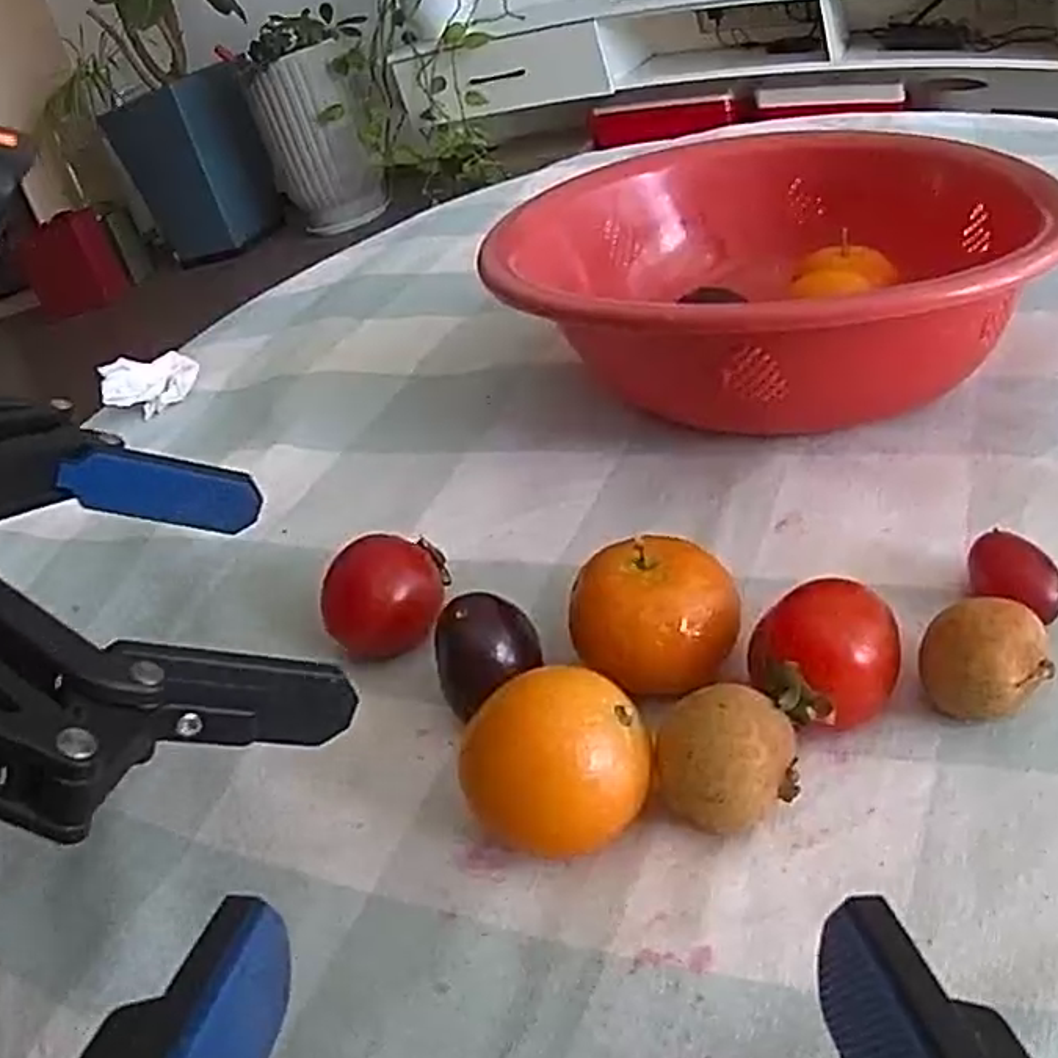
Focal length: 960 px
Prompt: To swap the places of the red tomato at [826, 646] and the white tissue, which way in the image must the red tomato at [826, 646] move, right or left?
Response: Left

Prompt: If the photo were a map with north at the top, would the red tomato at [826, 646] be north of the white tissue?
Response: No

Prompt: With y growing downward, would a filter keeping objects whose y is greater than the y of the white tissue keep the red tomato at [826, 646]?
Response: Yes

Prompt: If the camera had to dodge the red tomato at [826, 646], which way should it dodge, right or left?
Response: Left

Prompt: Facing the lens head-on, would the white tissue be off to your left or right?
Response: Right

